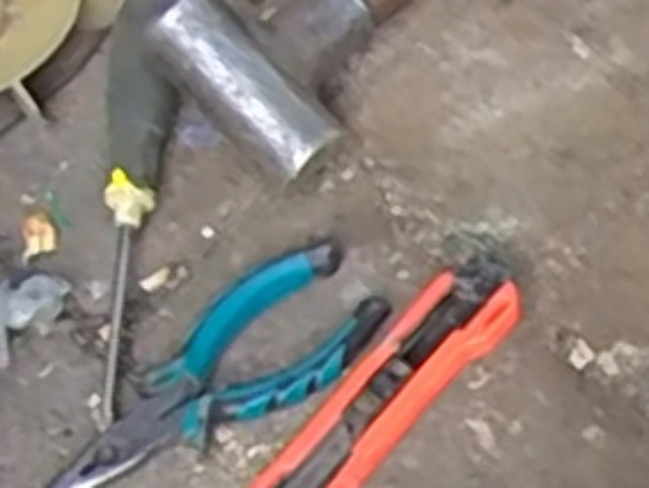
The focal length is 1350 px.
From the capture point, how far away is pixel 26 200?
0.599 metres

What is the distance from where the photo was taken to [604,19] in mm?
624

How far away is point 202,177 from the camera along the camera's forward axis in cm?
60.1

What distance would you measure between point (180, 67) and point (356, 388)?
0.513 ft

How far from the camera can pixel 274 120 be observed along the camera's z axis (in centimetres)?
55.7

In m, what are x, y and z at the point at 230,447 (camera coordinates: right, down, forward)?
(-0.037, 0.080, 0.535)

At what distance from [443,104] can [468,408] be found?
0.146 metres

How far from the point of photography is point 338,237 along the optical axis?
22.67 inches

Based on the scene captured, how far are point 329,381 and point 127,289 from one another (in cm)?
10.0

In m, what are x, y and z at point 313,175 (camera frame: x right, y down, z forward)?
(-0.005, -0.030, 0.590)

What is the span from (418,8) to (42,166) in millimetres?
186

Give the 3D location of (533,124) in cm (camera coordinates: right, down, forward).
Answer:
(9.2, -5.3, 59.7)

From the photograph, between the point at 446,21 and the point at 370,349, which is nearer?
the point at 370,349

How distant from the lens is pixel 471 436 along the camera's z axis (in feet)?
1.743

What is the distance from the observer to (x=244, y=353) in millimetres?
554

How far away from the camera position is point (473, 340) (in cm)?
53.2

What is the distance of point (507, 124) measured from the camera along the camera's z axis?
59.8 centimetres

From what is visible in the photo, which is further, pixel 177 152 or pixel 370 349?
pixel 177 152

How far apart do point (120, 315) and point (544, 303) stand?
0.575 feet

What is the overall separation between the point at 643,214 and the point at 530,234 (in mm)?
49

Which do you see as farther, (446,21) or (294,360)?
(446,21)
